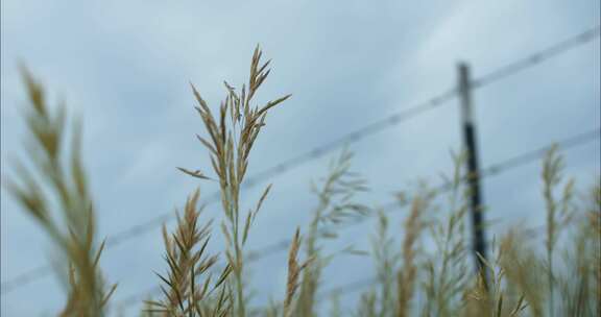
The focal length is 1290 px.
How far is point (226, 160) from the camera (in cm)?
200.0
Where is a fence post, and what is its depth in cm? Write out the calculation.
Pixel: (473, 169)
Opposite edges: (462, 63), (485, 286)
Size in pixels = √((485 − 462)² + (286 − 63)²) = 224 px
True size ≈ 85.0 cm
Depth = focal length × true size ÷ size in pixels = 1290 × 85.0 ÷ 224 = 489.5 cm
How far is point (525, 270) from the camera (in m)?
2.03
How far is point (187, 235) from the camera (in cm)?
202.5
